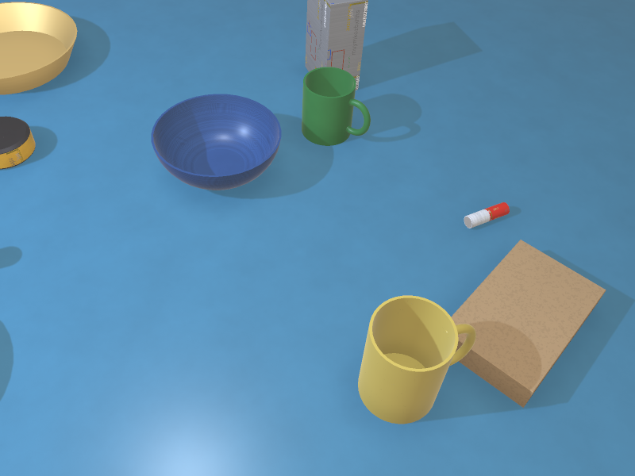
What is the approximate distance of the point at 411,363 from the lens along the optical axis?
70.1 centimetres

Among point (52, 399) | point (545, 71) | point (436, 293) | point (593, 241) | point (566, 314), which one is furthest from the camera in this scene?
point (545, 71)

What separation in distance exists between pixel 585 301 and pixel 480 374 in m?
0.159

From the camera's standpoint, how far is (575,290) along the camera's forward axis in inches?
29.11

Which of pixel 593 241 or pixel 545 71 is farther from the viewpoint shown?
pixel 545 71

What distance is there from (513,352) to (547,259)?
154mm

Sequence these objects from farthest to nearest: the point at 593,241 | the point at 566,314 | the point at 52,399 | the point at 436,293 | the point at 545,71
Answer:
the point at 545,71, the point at 593,241, the point at 436,293, the point at 566,314, the point at 52,399

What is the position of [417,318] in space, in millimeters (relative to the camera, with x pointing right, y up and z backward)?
(106, -85, -651)

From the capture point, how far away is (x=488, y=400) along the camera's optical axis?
680mm

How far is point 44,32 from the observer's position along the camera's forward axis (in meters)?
1.111

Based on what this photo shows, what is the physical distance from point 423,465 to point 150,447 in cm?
28.0

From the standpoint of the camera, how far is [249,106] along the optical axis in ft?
3.008

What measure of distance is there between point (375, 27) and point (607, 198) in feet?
1.802

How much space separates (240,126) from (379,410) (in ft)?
1.599

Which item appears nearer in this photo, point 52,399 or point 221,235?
point 52,399

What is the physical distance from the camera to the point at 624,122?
1025 mm

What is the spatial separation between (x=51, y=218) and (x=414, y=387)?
1.756 ft

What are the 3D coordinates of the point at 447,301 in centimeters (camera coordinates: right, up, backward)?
(16.2, -7.9, -76.6)

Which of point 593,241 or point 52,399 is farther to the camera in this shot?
point 593,241

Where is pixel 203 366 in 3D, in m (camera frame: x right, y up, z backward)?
(-0.128, -0.144, -0.691)

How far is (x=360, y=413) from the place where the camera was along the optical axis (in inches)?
26.07

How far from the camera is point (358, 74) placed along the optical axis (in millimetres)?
1025

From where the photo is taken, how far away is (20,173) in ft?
2.884
